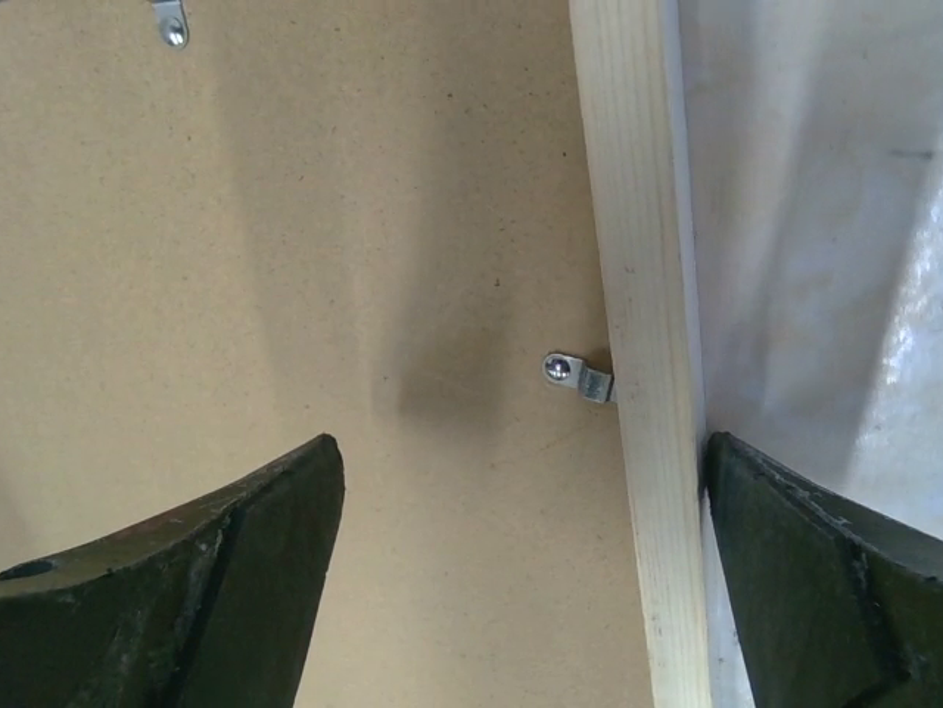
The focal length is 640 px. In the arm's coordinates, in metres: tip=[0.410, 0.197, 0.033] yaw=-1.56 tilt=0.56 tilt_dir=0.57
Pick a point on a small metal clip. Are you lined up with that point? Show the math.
Small metal clip: at (569, 372)
Where the gripper would land: (540, 422)
Offset right in the picture ~ 0.007 m
Offset up in the picture ~ 0.016 m
Picture right, in the arm's axes = (cos(yaw), sin(yaw)) = (cos(-1.56), sin(-1.56)) = (0.011, -1.000)
Picture up, in the arm's axes = (-sin(yaw), cos(yaw)) = (1.000, 0.011)
Move = offset right * picture right + offset up * picture up = 0.007 * (0.011, -1.000) + 0.016 * (1.000, 0.011) = (0.016, -0.007) m
New position = tip + move = (0.410, 0.197) + (0.016, -0.007) = (0.426, 0.190) m
Length of the move = sqrt(0.016**2 + (-0.007)**2) = 0.017 m
Lined up (within 0.02 m)? 0.017 < 0.02, so yes
